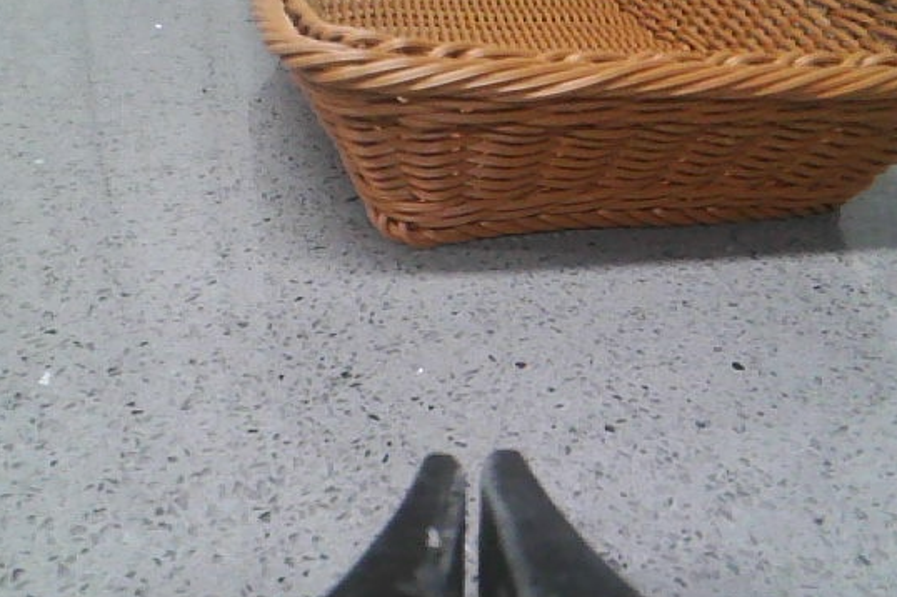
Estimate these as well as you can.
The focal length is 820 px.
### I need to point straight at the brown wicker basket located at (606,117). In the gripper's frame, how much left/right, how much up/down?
3.7 cm to the right, 4.5 cm up

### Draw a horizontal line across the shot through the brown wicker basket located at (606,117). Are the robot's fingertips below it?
Yes

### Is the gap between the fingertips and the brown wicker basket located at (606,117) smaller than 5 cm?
No

